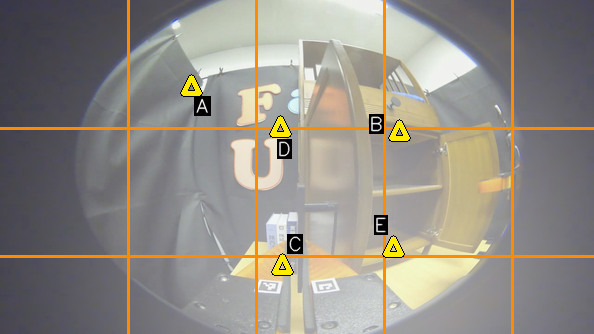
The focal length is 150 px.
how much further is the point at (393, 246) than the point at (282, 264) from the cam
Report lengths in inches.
13.9

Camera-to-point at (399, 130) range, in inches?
14.6

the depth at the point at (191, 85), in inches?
26.1

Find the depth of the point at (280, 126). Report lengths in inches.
30.4

